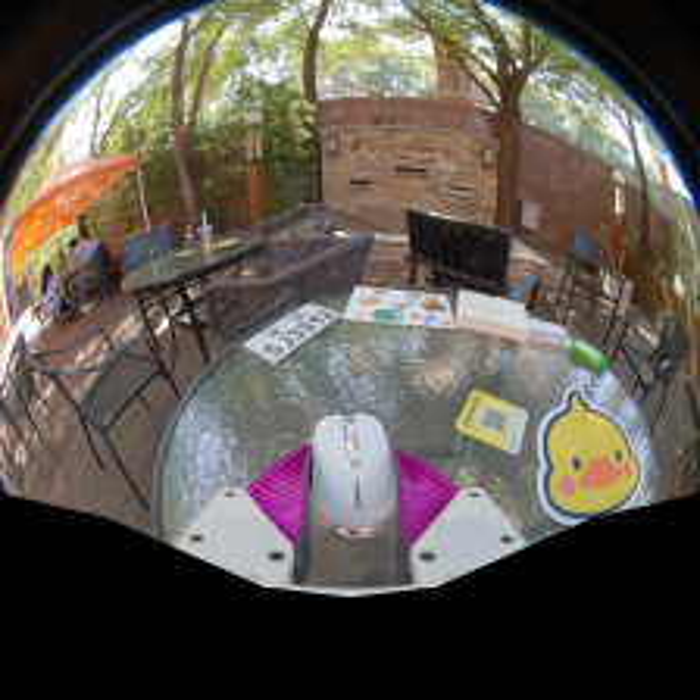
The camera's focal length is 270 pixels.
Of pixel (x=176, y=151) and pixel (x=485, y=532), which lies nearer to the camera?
Pretty sure it's pixel (x=485, y=532).
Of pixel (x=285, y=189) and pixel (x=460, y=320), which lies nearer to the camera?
Pretty sure it's pixel (x=460, y=320).
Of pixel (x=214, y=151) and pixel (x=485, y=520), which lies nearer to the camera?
Pretty sure it's pixel (x=485, y=520).
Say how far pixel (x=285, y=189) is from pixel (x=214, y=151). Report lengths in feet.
Approximately 4.5 feet.
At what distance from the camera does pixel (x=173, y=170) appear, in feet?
Around 9.5 feet.
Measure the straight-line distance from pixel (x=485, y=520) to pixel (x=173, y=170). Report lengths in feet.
It comes to 16.4 feet.
